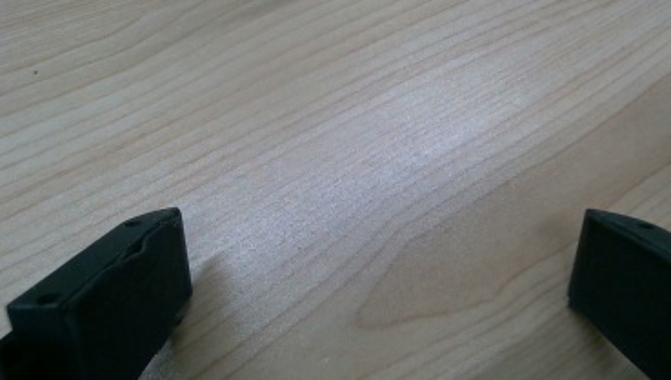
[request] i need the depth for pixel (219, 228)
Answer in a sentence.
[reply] The camera depth at pixel (219, 228) is 10.6 cm.
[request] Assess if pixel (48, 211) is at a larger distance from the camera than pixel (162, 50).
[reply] no
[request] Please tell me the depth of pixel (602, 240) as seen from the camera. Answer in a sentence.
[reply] The estimated depth of pixel (602, 240) from the camera is 7.6 cm.
